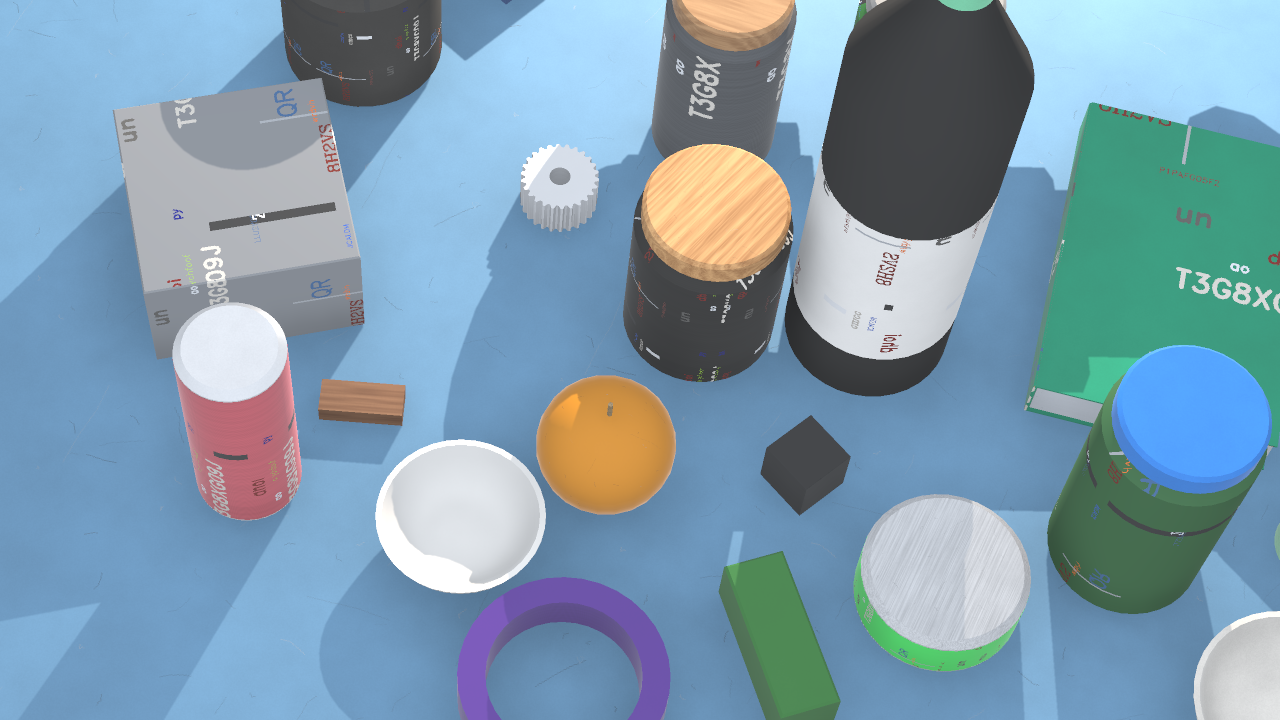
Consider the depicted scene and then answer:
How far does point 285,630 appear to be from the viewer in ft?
4.06

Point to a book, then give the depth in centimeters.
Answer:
(1159, 260), 134.6 centimeters

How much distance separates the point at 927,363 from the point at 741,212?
147 millimetres

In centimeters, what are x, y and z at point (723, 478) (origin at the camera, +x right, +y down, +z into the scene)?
(4.3, 6.1, 129.4)

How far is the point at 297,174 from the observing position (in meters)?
1.29

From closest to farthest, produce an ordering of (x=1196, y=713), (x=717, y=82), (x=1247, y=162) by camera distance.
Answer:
(x=1196, y=713), (x=717, y=82), (x=1247, y=162)

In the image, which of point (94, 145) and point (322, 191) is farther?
point (94, 145)

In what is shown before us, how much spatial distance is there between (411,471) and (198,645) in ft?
0.45

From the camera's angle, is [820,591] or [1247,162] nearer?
[820,591]

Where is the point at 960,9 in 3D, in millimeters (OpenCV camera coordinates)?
(138, -151, 1080)

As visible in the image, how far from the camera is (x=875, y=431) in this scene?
4.309 ft

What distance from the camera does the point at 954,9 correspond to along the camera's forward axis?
108.1 cm

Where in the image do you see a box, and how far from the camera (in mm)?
(241,209), 1275 mm

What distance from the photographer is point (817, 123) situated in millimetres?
1408

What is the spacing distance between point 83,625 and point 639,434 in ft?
0.95

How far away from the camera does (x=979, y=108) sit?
3.654 ft

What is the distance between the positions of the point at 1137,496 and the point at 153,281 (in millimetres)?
493

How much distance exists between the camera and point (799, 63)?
1.43m

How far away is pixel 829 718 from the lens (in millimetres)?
1221
